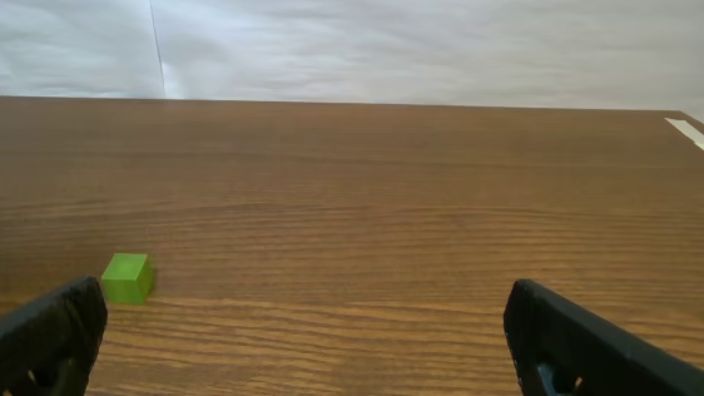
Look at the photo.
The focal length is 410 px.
I need to line up with the green cube at (128, 277). How far sideways in cm?
Left 13.2 cm.
Estimate depth: the green cube at (128, 277). [cm]
30.3 cm.
